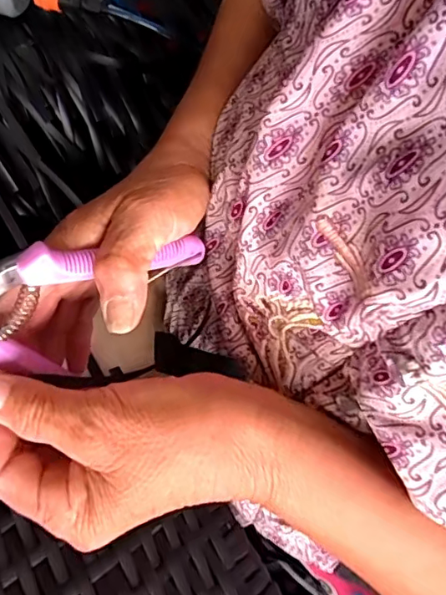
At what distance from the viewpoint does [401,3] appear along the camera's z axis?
0.580 ft

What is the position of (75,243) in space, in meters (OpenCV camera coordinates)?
(-0.072, -0.027, 0.240)

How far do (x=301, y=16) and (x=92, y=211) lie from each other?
134mm

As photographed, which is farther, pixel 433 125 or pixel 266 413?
pixel 266 413

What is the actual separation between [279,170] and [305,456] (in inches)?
4.78

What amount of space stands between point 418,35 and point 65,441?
7.96 inches

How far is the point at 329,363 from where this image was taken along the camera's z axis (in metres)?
0.267

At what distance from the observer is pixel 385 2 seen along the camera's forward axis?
17.6 centimetres

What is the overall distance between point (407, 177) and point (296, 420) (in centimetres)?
11.9

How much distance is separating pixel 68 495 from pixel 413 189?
17.9 cm

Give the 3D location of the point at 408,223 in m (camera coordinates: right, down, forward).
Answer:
(0.060, -0.027, 0.181)

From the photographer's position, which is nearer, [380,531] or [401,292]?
[401,292]

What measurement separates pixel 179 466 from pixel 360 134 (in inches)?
5.85

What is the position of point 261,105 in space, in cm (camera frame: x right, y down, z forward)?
(1.9, -9.9, 25.1)

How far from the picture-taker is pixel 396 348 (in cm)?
20.6

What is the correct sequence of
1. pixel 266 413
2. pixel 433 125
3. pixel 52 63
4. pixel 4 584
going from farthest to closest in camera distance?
pixel 52 63
pixel 4 584
pixel 266 413
pixel 433 125

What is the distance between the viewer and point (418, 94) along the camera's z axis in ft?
0.567

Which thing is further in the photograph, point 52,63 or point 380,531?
point 52,63

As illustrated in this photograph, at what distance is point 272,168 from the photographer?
22.5 cm

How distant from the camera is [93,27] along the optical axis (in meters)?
0.421

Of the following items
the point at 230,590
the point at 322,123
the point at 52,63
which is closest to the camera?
the point at 322,123

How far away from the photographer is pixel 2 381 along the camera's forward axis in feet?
0.756

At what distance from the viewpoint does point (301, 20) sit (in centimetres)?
22.1
